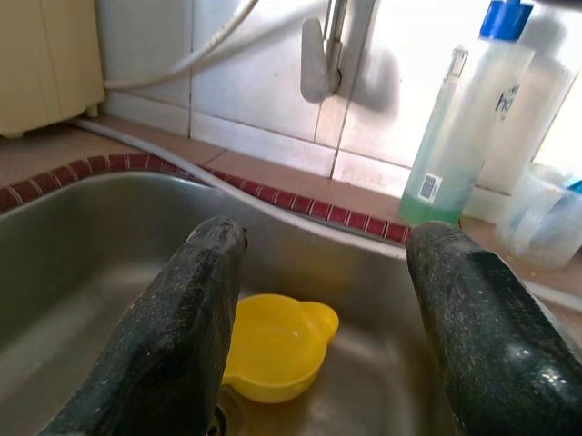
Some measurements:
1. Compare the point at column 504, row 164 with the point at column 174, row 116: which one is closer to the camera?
point at column 504, row 164
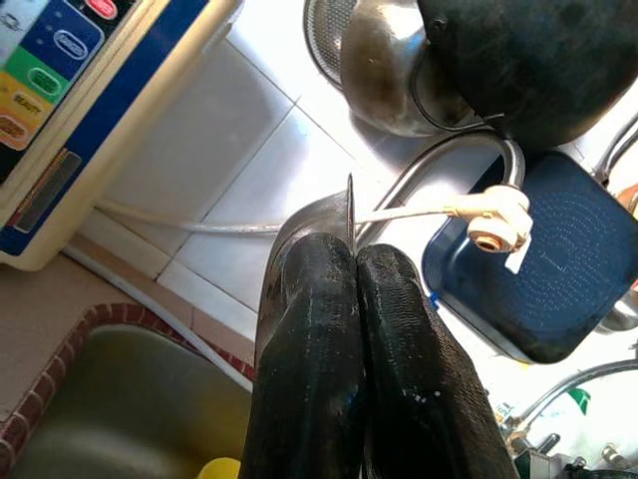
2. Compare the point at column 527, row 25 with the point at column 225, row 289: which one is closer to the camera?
point at column 527, row 25
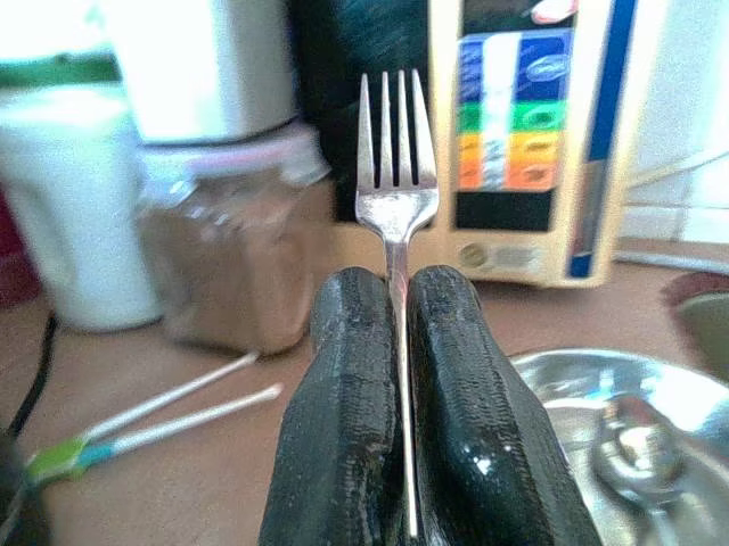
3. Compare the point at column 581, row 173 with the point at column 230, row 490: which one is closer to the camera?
point at column 230, row 490
